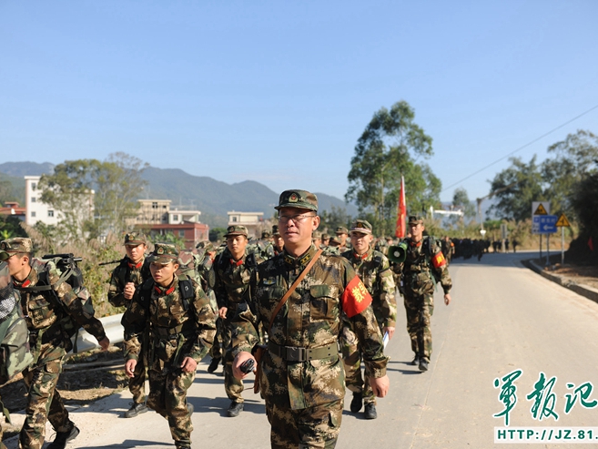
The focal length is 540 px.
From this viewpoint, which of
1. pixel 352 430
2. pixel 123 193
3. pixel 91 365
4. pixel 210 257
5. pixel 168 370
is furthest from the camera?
pixel 123 193

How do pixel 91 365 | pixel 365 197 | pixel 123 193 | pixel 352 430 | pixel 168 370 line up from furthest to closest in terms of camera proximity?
pixel 123 193
pixel 365 197
pixel 91 365
pixel 352 430
pixel 168 370

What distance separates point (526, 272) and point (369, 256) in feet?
70.5

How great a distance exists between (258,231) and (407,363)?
23.6 meters

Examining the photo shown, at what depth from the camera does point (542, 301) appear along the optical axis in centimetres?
1434

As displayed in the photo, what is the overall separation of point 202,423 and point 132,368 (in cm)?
136

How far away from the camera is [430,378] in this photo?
23.3ft

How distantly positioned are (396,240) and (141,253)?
1564cm

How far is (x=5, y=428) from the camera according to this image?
17.1ft

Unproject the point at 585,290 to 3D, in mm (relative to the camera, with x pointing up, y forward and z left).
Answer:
(-1884, 15673, -8235)

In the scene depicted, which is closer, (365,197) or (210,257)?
(210,257)

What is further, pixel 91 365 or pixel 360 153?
pixel 360 153

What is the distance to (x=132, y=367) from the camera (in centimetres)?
460

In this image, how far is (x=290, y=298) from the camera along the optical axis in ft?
10.9

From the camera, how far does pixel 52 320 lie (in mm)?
4689

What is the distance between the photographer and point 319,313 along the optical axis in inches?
130

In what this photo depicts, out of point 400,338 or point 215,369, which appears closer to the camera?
point 215,369

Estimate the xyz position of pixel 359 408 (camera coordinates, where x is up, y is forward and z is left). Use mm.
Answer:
(-2014, 5930, -657)

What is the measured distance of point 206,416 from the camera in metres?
5.80

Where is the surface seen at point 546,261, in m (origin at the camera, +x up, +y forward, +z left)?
(-2.10, 30.69, -13.94)

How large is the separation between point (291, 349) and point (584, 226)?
3058 centimetres

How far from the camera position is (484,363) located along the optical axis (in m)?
7.70

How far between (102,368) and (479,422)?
4971 mm
